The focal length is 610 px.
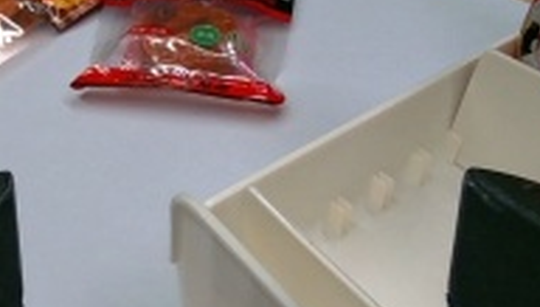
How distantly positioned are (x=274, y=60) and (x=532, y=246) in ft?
0.91

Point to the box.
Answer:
[372, 291]

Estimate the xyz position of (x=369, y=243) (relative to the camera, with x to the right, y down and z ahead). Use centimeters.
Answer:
(4.0, 3.7, 25.8)

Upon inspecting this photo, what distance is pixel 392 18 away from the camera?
401mm

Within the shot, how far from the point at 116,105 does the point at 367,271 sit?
15.4 cm

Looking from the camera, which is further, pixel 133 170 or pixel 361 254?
pixel 133 170

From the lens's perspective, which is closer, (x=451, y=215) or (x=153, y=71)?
(x=451, y=215)

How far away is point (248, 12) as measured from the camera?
374 mm

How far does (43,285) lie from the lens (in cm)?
22.9

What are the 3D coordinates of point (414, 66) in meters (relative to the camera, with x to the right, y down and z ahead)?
(0.080, -0.049, 0.363)

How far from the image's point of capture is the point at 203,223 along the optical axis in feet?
0.46

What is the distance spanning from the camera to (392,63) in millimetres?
363

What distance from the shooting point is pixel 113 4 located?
1.236 feet

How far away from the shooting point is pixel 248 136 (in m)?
0.31

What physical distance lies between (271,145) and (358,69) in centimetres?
8.4

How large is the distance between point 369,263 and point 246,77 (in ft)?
0.40

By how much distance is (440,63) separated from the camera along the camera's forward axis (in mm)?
366

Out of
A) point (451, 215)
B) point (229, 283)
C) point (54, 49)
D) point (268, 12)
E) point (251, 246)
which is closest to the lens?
point (229, 283)
